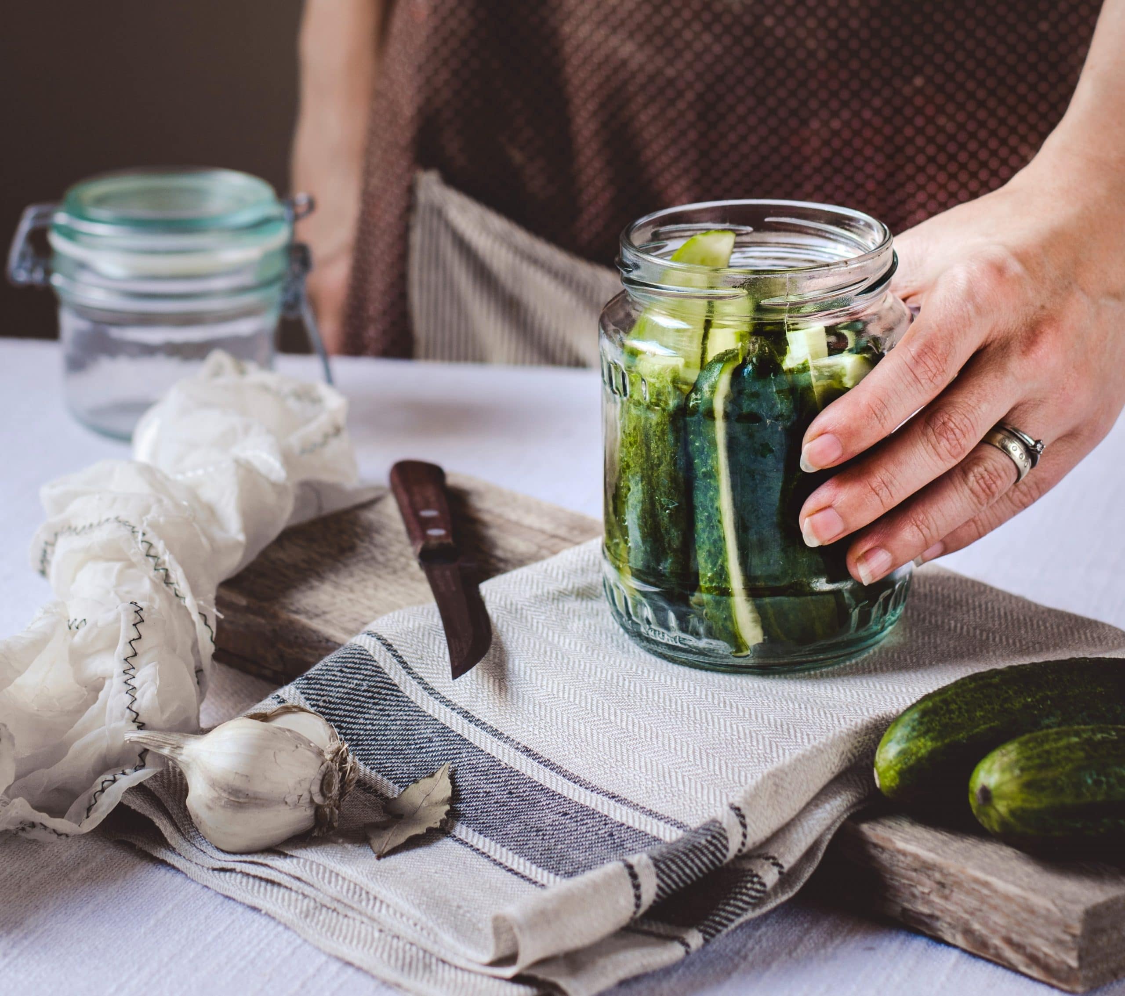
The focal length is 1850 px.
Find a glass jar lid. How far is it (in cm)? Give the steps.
Location: (170, 222)
Edges: (51, 226), (289, 217)
Apparent span = sqrt((289 - 51)^2 + (226 - 217)^2) = 238 px
Physical span: about 10.6 cm
Distance = focal length * physical span / apparent span = 1850 * 10.6 / 238 = 82.4 cm
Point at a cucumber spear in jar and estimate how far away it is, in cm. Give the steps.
Location: (661, 429)
Edges: (640, 581), (687, 240)
Apparent span = sqrt((687 - 640)^2 + (581 - 240)^2) = 344 px
Physical span: about 10.2 cm
Distance = focal length * physical span / apparent span = 1850 * 10.2 / 344 = 54.9 cm
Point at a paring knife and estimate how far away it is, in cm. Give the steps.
Location: (442, 561)
Edges: (408, 460), (476, 662)
Apparent span = sqrt((476 - 408)^2 + (662 - 460)^2) = 213 px
Physical span: about 7.5 cm
Distance = focal length * physical span / apparent span = 1850 * 7.5 / 213 = 65.1 cm
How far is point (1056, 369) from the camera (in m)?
0.566
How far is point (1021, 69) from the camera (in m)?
0.919
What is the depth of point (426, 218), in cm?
107.8
